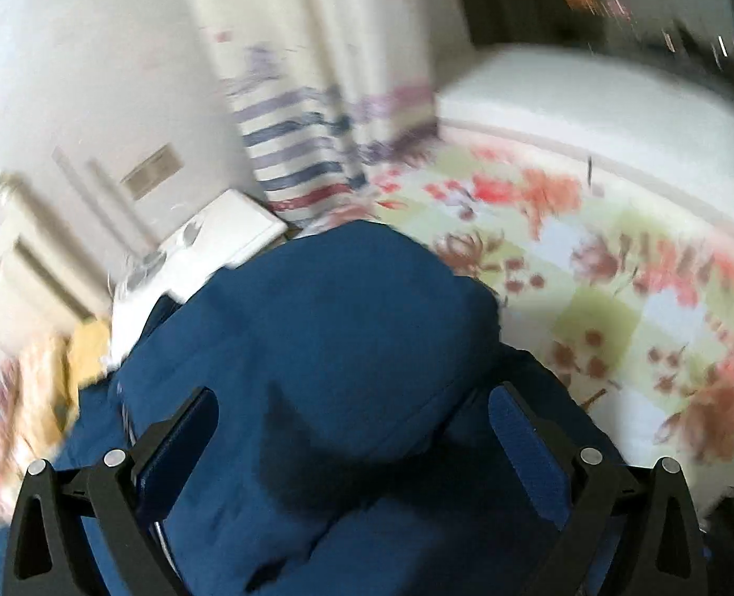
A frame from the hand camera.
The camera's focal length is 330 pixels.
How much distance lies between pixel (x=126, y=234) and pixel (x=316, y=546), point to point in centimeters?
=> Around 99.6 centimeters.
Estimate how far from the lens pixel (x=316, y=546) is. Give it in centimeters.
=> Around 13.3 centimeters.
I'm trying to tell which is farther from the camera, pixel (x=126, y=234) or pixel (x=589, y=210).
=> Pixel (x=126, y=234).
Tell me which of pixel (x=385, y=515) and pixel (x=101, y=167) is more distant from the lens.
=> Pixel (x=101, y=167).
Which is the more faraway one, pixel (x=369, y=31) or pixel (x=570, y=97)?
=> Pixel (x=570, y=97).
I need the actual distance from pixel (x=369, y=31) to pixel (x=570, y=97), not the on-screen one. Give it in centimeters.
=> Around 27.0 centimeters.
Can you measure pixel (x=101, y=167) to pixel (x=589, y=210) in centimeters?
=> Around 106.8 centimeters.
